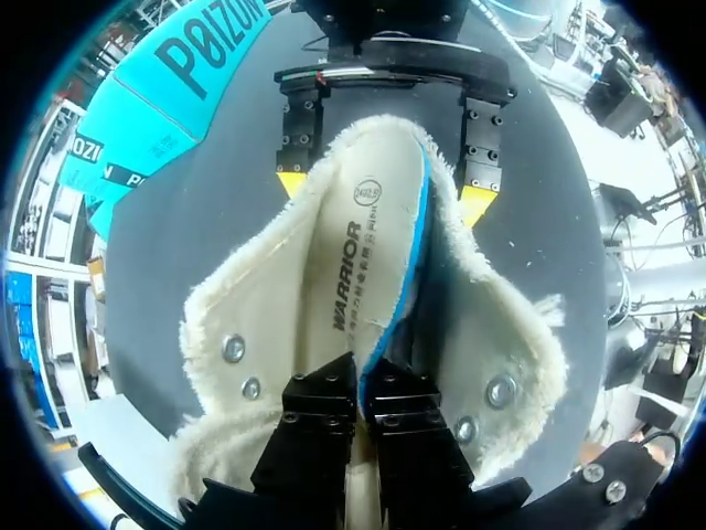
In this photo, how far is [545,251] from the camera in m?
0.127

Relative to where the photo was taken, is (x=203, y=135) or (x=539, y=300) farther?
(x=203, y=135)

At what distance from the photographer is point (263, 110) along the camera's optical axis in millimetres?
177

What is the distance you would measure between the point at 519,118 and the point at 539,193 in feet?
0.254

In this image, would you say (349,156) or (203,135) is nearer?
(349,156)

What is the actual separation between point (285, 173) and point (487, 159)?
11.1 centimetres

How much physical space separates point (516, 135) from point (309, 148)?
16.6 centimetres

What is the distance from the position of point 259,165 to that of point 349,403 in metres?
0.186

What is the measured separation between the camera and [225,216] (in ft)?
0.556

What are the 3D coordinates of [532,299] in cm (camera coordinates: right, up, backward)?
(11.7, -1.9, -12.6)

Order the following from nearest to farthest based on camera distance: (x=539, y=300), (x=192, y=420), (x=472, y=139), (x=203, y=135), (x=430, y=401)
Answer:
(x=430, y=401) < (x=472, y=139) < (x=539, y=300) < (x=192, y=420) < (x=203, y=135)

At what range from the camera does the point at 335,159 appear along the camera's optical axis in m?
0.105

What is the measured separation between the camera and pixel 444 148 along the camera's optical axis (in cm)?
14.5

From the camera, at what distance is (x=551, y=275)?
125 millimetres

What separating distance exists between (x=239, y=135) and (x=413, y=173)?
0.187m

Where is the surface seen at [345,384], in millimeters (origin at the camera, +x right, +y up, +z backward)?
(-5, -42, -81)

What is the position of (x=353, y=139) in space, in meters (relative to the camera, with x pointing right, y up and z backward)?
(-0.003, 0.068, -0.106)

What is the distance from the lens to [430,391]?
0.075 meters

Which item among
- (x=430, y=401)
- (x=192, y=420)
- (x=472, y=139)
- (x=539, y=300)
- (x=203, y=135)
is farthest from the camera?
(x=203, y=135)

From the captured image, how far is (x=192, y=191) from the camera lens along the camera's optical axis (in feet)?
0.597

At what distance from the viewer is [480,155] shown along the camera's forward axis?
0.098 m

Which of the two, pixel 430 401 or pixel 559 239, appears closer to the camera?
pixel 430 401

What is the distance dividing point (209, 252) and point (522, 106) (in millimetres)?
317
